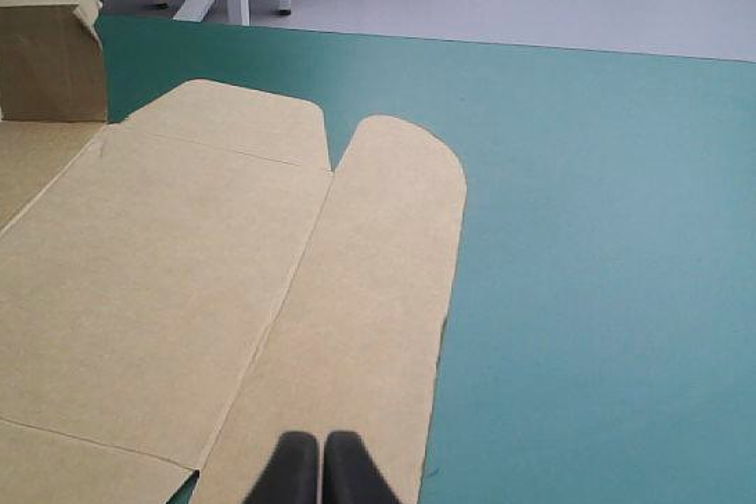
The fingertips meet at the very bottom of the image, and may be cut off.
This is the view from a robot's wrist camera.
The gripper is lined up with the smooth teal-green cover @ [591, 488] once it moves 12.6 centimeters to the right and 11.8 centimeters down.
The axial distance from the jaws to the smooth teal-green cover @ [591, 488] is 16.0 centimeters.
